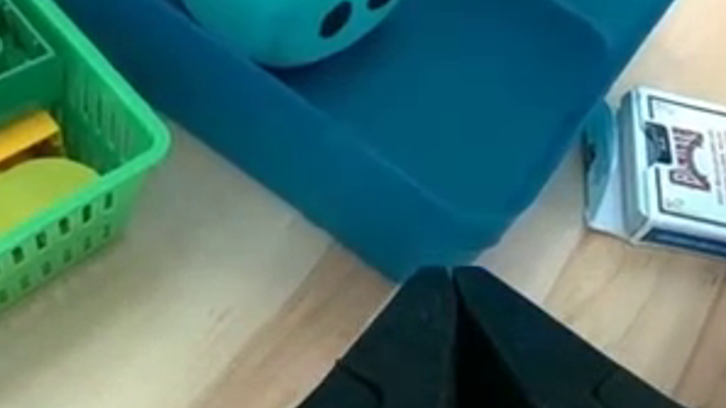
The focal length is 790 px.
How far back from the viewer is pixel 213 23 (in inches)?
11.61

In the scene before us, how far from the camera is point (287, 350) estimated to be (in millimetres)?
258

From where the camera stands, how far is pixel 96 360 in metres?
0.246

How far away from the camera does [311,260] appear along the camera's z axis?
0.906 ft

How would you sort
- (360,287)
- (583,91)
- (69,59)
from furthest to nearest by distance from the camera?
1. (583,91)
2. (360,287)
3. (69,59)

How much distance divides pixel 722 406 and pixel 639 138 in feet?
0.333

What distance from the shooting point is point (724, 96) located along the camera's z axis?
353mm

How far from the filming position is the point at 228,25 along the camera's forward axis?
0.289 metres

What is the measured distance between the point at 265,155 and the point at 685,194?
0.157m

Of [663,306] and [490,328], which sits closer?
[490,328]

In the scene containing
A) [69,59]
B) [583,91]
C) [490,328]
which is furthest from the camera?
[583,91]

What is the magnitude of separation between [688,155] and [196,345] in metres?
0.196

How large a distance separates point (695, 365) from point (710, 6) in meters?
0.197

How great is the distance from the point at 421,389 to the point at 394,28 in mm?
286

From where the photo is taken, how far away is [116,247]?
0.266m

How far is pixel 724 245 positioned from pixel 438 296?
0.235m

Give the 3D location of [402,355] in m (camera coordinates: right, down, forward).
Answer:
(0.004, 0.015, 0.077)

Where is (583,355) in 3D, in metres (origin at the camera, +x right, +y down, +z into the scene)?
(0.022, 0.015, 0.077)

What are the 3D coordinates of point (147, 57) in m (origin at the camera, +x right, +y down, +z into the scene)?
(-0.072, -0.049, 0.265)

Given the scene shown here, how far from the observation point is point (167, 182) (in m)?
0.283

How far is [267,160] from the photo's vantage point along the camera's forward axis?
26.6cm

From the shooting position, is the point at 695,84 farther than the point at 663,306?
Yes

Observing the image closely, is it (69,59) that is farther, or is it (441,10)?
(441,10)
